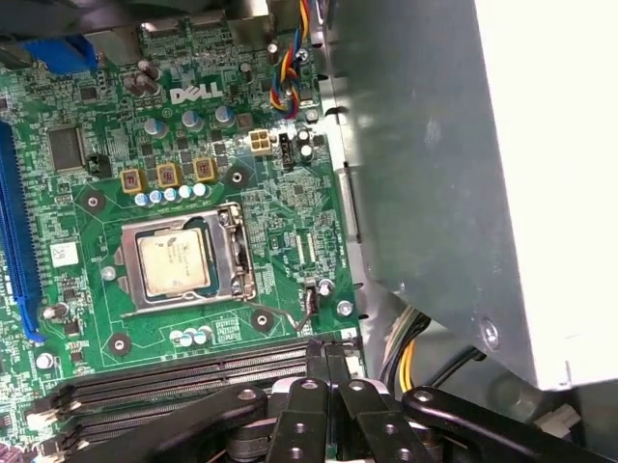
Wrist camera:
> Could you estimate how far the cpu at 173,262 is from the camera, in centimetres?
around 19.0 cm
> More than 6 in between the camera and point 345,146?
yes
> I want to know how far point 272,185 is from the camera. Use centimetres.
around 19.7 cm
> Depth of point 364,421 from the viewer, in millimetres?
around 92 mm
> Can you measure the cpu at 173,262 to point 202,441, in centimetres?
around 11.6 cm
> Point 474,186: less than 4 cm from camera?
no
